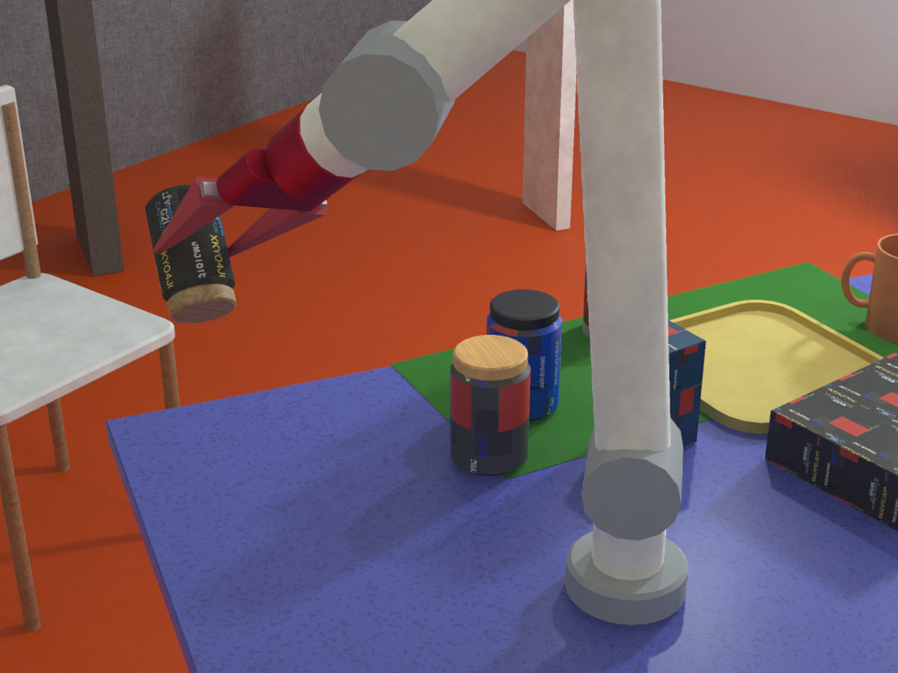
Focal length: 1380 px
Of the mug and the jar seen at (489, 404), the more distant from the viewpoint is the mug.
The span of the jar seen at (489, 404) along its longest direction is 0.5 ft.
